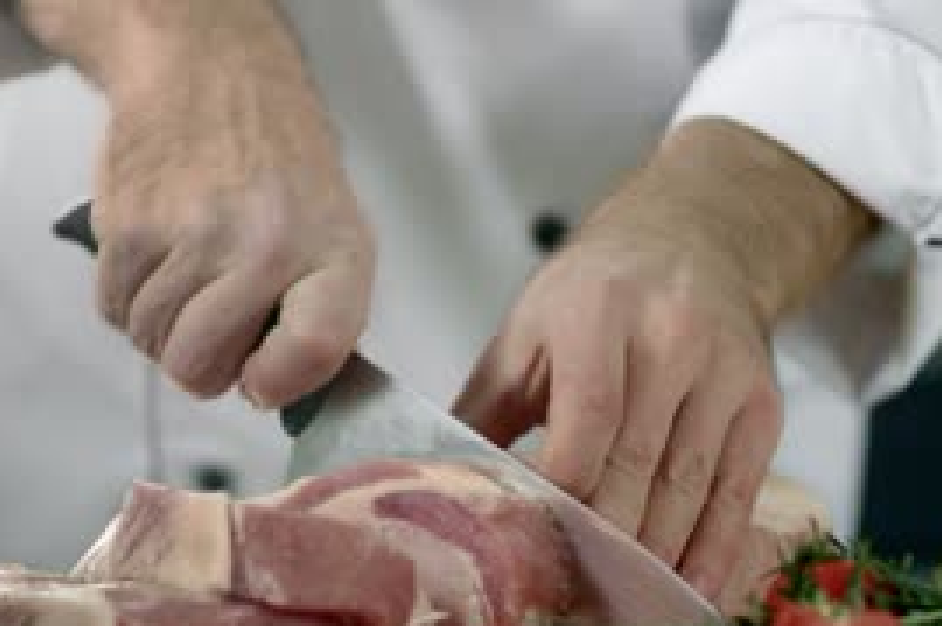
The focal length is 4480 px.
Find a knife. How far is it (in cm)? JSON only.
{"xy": [439, 435], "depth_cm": 162.3}
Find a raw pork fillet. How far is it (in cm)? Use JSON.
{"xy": [288, 585], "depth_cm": 150.5}
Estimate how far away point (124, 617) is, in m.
1.497
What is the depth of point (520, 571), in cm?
156.2
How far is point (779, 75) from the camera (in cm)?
178.4
